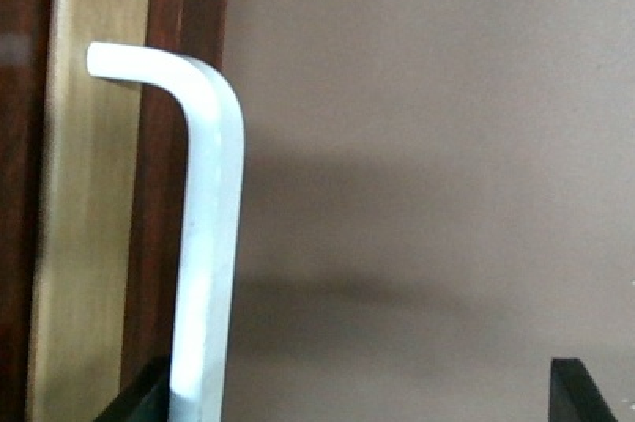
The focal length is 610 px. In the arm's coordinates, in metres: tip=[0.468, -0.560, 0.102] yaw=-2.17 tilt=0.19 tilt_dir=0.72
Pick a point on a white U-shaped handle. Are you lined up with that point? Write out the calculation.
White U-shaped handle: pixel (208, 104)
Spot straight below the gripper: (430, 287)
Offset right in the picture ≈ -0.022 m
Offset up in the picture ≈ 0.075 m
Picture right, in the arm's axes = (cos(yaw), sin(yaw)) = (cos(-2.17), sin(-2.17)) = (-0.564, -0.826)
Picture up, in the arm's axes = (-sin(yaw), cos(yaw)) = (0.826, -0.564)
Move = offset right × picture right + offset up × picture up = -0.022 × (-0.564, -0.826) + 0.075 × (0.826, -0.564) = (0.074, -0.024) m
Target = tip + move = (0.468, -0.560) + (0.074, -0.024) = (0.542, -0.584) m
Distance to move = √(0.074² + (-0.024)²) = 0.078 m
Lined up (within 0.02 m)? 0.078 ≥ 0.02, so no
